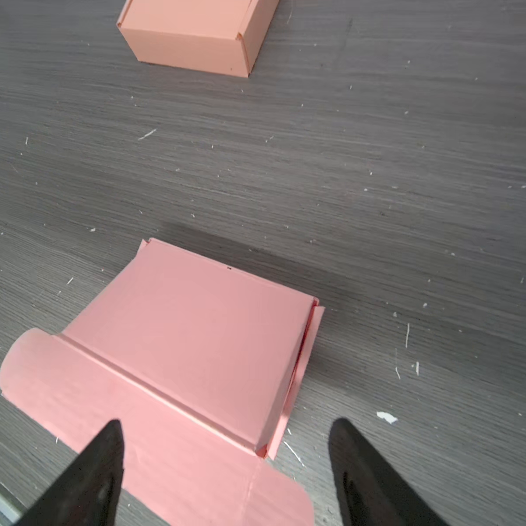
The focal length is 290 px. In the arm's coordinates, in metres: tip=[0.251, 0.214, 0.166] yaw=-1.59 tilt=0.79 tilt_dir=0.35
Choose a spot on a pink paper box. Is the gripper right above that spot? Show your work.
Pink paper box: pixel (182, 355)
Going straight down, the gripper lands at: (270, 399)
Error right in the picture ~ -0.053 m
Error up in the picture ~ 0.022 m
Picture right, in the arm's axes = (cos(yaw), sin(yaw)) = (cos(-1.59), sin(-1.59)) = (-0.019, -1.000)
Picture up, in the arm's axes = (-sin(yaw), cos(yaw)) = (1.000, -0.019)
Move = error right * picture right + error up * picture up = -0.053 * (-0.019, -1.000) + 0.022 * (1.000, -0.019) = (0.023, 0.053) m
Target = tip + move = (0.251, 0.214) + (0.023, 0.053) = (0.274, 0.267) m
Distance to move = sqrt(0.023**2 + 0.053**2) = 0.058 m
Lined up (within 0.02 m)? 0.058 >= 0.02, so no
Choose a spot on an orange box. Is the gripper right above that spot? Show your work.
Orange box: pixel (205, 35)
Going straight down, the gripper lands at: (270, 399)
Error right in the picture ~ -0.057 m
Error up in the picture ~ 0.295 m
Picture right, in the arm's axes = (cos(yaw), sin(yaw)) = (cos(-1.59), sin(-1.59)) = (-0.019, -1.000)
Picture up, in the arm's axes = (-sin(yaw), cos(yaw)) = (1.000, -0.019)
Move = error right * picture right + error up * picture up = -0.057 * (-0.019, -1.000) + 0.295 * (1.000, -0.019) = (0.296, 0.051) m
Target = tip + move = (0.251, 0.214) + (0.296, 0.051) = (0.547, 0.265) m
Distance to move = sqrt(0.296**2 + 0.051**2) = 0.300 m
Lined up (within 0.02 m)? 0.300 >= 0.02, so no
